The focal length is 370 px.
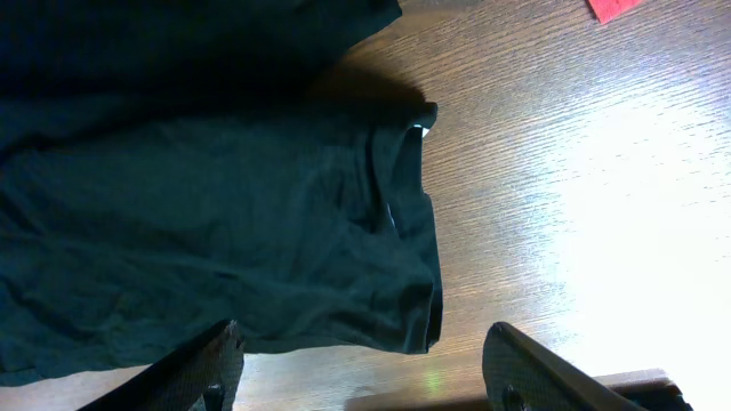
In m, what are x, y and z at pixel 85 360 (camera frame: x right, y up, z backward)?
(-0.263, -0.148, -0.348)

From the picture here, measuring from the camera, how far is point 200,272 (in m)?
0.277

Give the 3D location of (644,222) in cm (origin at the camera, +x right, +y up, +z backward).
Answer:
(17.8, -1.1, -23.1)

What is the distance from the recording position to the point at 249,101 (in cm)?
22.1

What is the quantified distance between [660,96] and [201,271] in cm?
31.0

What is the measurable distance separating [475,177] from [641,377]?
0.225 m

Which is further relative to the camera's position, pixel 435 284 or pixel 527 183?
pixel 435 284

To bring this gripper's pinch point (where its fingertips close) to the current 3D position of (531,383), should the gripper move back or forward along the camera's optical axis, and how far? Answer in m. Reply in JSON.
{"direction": "back", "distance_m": 0.024}

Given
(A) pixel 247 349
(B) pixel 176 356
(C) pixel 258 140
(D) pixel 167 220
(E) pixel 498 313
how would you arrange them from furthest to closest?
(A) pixel 247 349
(E) pixel 498 313
(D) pixel 167 220
(C) pixel 258 140
(B) pixel 176 356

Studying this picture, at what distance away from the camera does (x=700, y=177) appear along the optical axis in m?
0.214

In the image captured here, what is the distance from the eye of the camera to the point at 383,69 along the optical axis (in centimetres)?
20.9

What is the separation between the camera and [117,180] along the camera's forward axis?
24.5 centimetres

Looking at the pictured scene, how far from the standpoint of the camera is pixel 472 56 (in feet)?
0.656

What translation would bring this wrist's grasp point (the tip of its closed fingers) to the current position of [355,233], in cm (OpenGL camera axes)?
(-0.4, 1.6, -14.5)

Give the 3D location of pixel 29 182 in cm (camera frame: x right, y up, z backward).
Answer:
(-23.3, 1.5, -25.7)

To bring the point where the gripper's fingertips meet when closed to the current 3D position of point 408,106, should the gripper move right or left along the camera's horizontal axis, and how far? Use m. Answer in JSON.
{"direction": "right", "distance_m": 0.027}

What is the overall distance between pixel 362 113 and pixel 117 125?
0.158 meters

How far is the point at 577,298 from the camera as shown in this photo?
26.5 cm

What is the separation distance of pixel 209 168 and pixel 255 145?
0.120 feet

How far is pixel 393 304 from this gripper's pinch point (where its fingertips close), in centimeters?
18.1

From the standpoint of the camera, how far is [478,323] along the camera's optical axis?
11.35 inches

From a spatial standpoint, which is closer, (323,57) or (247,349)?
(323,57)

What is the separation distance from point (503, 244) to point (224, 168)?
0.190m

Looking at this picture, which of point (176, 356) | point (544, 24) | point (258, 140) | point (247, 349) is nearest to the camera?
point (176, 356)

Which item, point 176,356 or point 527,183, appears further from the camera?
point 527,183

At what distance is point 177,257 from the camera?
269 mm

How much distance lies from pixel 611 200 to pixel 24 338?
488mm
